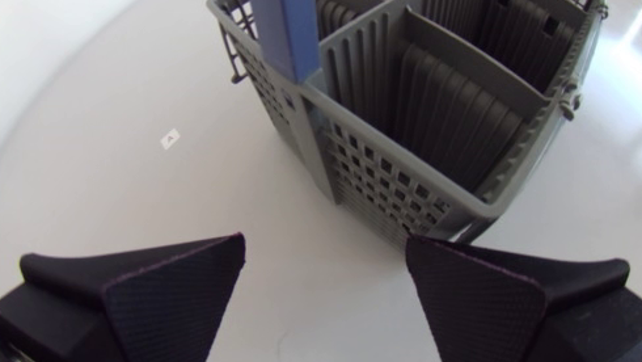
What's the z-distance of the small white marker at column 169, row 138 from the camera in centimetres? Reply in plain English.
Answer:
From the lens, the small white marker at column 169, row 138 is about 23.8 centimeters away.
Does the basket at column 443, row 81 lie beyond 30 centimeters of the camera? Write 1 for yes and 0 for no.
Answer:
0
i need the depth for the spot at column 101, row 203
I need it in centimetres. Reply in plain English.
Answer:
The spot at column 101, row 203 sits 22.3 centimeters from the camera.
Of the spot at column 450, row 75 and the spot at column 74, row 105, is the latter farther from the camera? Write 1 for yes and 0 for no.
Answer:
1
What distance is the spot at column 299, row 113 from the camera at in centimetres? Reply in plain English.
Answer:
The spot at column 299, row 113 is at a depth of 11.2 centimeters.
